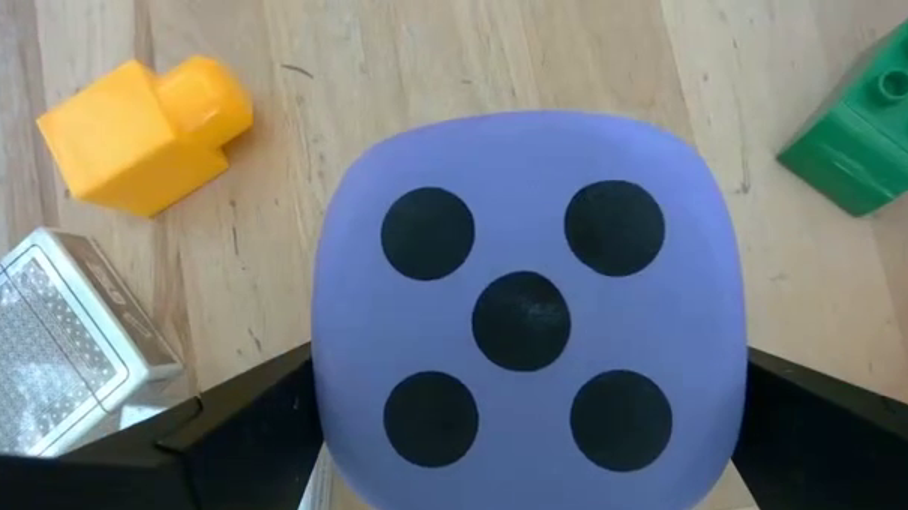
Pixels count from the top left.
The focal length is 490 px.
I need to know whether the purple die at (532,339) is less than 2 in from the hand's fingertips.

Yes

